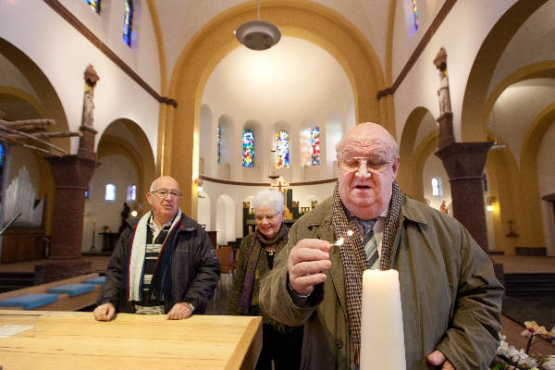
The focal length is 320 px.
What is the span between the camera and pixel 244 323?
173 cm

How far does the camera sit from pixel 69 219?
6.65 meters

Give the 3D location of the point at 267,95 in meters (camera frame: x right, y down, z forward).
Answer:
(-0.56, -5.13, 18.48)

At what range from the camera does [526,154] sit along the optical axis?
498 inches

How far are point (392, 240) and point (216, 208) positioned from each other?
52.3 feet

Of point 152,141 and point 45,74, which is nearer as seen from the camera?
point 45,74

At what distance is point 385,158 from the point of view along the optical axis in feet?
4.17

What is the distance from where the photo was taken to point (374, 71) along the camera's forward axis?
10422mm

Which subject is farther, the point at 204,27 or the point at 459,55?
the point at 204,27

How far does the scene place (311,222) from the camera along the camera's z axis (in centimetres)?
141

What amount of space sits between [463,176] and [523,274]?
9.79ft

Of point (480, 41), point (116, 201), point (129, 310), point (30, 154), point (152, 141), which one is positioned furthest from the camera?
point (116, 201)

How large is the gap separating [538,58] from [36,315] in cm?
1145

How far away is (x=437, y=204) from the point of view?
1808 cm

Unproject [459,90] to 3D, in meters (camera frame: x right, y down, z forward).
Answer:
(3.37, -1.76, 5.96)

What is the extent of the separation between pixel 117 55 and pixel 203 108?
7644mm

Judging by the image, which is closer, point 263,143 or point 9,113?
point 9,113

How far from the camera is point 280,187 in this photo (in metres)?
12.3

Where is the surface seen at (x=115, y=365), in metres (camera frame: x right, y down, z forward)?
(-0.62, 0.69, 1.22)

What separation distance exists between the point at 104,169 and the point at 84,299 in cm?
1395

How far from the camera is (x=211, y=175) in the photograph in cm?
1611

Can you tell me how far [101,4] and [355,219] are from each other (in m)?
9.26

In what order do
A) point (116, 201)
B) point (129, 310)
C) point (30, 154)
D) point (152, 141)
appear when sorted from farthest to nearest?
1. point (116, 201)
2. point (30, 154)
3. point (152, 141)
4. point (129, 310)
